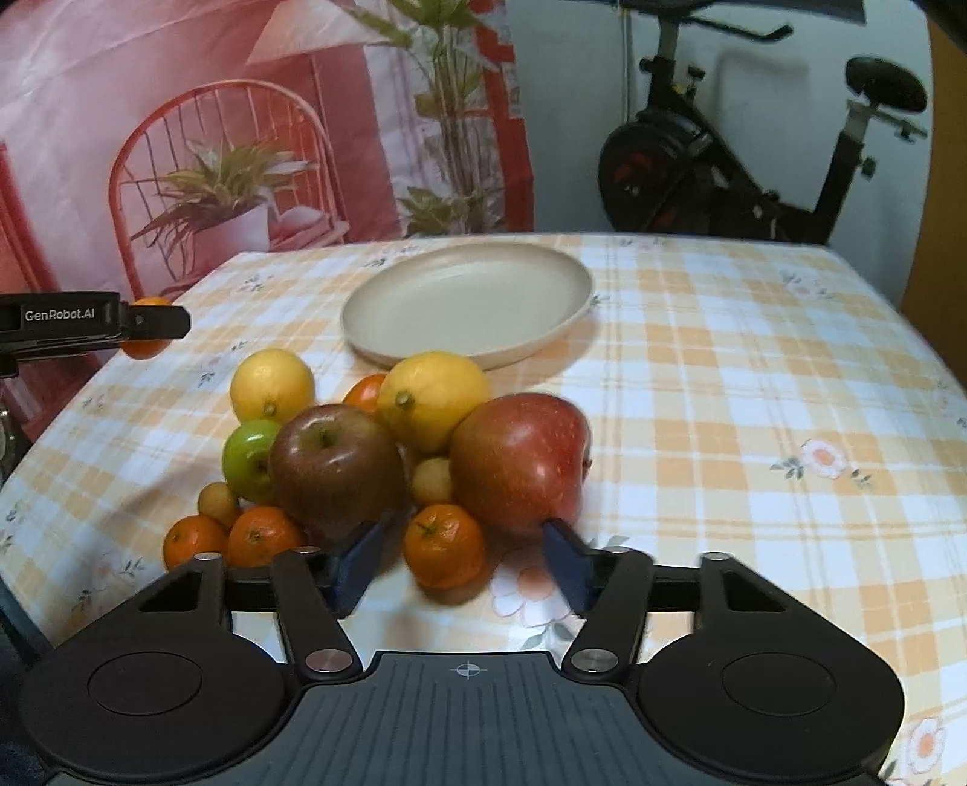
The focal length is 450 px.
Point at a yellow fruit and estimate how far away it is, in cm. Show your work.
Location: (428, 391)
Endpoints: (394, 434), (465, 357)
Apparent size = √((465 − 394)² + (434 − 357)²) = 105 px
True size ≈ 5.0 cm
Depth = focal length × true size / apparent size = 450 × 5.0 / 105 = 21.4 cm
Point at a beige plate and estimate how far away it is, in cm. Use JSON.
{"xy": [491, 304], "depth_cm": 35.3}
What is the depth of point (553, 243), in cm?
45.1
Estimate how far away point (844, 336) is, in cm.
26.4
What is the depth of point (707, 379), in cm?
25.4
